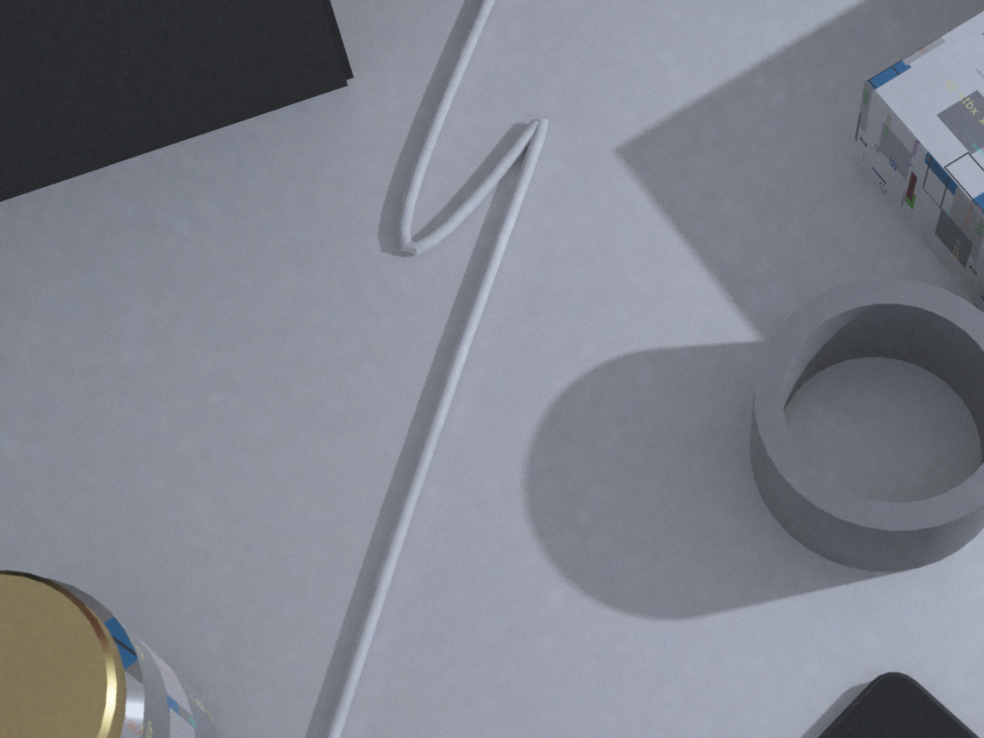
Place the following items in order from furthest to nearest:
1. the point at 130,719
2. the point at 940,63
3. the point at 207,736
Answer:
the point at 940,63 → the point at 207,736 → the point at 130,719

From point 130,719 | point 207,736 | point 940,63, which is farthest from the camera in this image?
point 940,63

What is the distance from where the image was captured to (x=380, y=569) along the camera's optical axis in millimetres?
669

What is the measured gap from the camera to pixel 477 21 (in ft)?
2.496

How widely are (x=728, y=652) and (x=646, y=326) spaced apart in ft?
0.438

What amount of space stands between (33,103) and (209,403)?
13.7 centimetres

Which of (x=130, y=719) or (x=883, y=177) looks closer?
(x=130, y=719)

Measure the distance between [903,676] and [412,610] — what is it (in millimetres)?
180

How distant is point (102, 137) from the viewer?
0.737 meters

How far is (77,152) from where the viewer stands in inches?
29.16

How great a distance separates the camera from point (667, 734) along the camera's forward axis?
0.638 meters

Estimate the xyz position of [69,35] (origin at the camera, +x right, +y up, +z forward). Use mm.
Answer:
(-160, 126, 674)

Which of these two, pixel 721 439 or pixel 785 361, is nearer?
pixel 785 361

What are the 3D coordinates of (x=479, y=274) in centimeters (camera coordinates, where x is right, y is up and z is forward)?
(-0.5, 3.8, 71.9)

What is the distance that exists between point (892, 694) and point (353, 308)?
257 mm

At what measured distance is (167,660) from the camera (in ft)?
2.189

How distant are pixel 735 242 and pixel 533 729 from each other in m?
0.210

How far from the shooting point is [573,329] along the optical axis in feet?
2.313

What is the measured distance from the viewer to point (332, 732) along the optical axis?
64.5 centimetres

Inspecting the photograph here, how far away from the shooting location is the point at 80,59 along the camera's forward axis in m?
0.689

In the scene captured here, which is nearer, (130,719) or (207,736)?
(130,719)

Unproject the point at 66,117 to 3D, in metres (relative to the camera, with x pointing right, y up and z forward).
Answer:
(-0.171, 0.101, 0.718)

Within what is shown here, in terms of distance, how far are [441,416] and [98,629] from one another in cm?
19.0
